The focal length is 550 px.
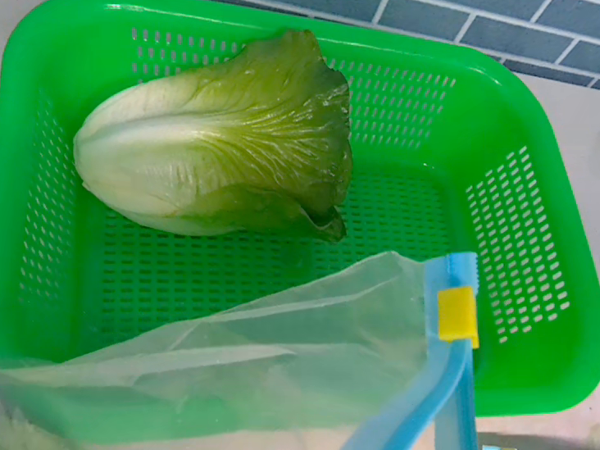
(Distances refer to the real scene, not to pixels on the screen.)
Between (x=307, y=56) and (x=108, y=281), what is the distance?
0.190m

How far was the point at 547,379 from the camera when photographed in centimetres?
33.6

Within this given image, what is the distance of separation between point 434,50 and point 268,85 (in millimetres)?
141

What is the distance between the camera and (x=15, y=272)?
0.285 metres

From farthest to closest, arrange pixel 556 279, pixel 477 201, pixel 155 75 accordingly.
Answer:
pixel 477 201, pixel 155 75, pixel 556 279

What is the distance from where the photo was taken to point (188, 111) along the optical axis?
1.133 ft

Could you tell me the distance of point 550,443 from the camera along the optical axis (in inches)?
16.34

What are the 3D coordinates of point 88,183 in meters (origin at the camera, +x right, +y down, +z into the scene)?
(-0.133, -0.022, 0.364)

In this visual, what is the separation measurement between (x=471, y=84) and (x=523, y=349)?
0.190 metres

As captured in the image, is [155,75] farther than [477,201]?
No

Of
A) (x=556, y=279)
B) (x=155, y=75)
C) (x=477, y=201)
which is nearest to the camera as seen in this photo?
(x=556, y=279)

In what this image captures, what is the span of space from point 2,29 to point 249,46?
21.7 centimetres

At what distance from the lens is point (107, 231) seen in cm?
39.4

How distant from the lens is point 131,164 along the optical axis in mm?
347

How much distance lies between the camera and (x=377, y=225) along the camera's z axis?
45.5 centimetres

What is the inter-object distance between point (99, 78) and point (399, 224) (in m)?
0.246

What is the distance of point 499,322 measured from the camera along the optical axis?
40.1 cm

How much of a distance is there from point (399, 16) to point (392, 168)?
0.510ft

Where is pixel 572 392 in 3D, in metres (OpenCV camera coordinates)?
(0.169, 0.098, 0.322)

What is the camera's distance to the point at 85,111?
38.8 centimetres

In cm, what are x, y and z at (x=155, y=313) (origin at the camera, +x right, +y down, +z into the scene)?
(-9.7, 5.9, 37.8)
